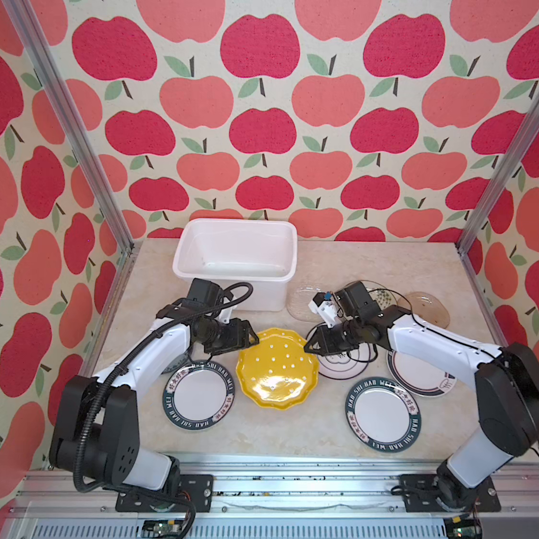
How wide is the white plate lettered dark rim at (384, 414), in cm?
18.4
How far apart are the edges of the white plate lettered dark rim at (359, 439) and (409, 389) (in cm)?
18.0
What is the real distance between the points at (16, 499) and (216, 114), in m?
1.01
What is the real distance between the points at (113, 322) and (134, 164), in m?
0.47
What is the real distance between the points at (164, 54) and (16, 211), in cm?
48.5
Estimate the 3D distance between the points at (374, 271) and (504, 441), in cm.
72.2
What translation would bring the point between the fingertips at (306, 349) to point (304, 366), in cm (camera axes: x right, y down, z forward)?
-0.7, 3.7, -2.4
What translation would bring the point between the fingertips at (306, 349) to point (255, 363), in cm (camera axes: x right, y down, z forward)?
-12.4, 2.9, -2.7
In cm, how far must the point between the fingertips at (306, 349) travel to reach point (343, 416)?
18.3
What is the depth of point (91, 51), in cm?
81.2
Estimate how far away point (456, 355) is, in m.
0.53
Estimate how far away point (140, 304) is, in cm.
108.2
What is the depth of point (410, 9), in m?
0.77
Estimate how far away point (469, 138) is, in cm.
98.4
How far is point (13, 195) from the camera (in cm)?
74.2
